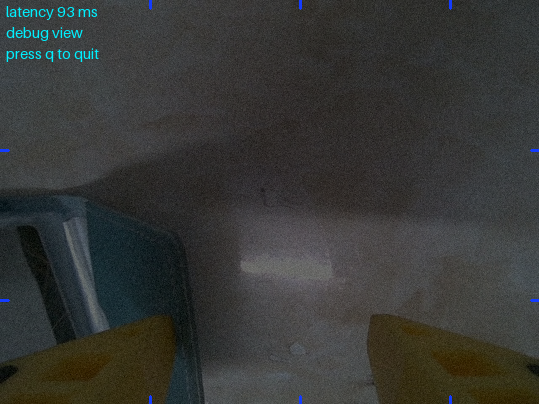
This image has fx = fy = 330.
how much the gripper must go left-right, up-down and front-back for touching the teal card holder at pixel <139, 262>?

4.8 cm to the left, 0.2 cm up and 3.0 cm forward

